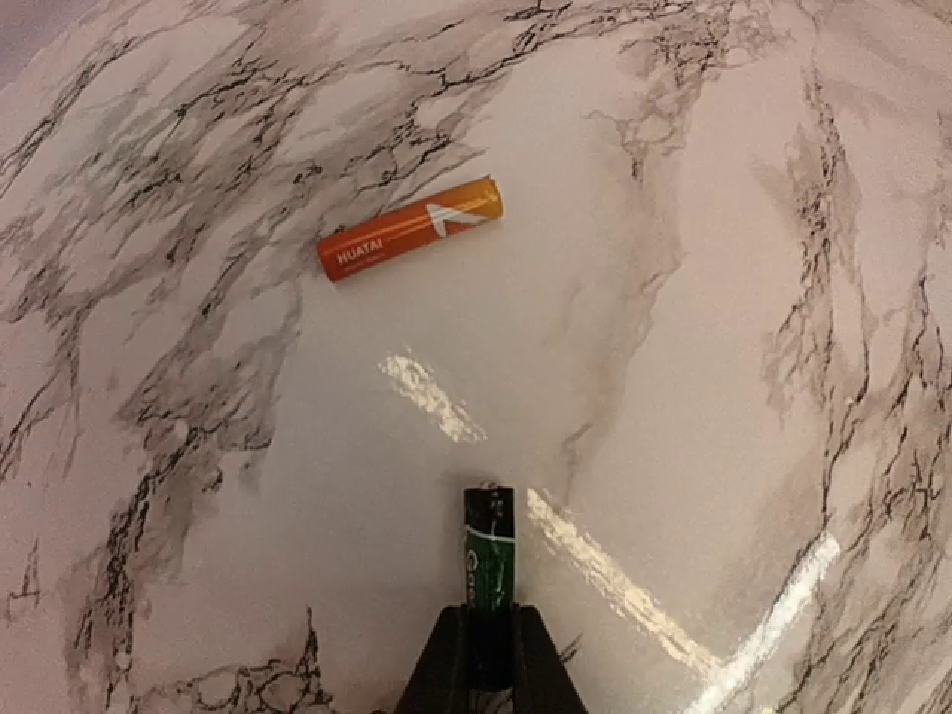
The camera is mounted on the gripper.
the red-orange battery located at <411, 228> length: 4.3 cm
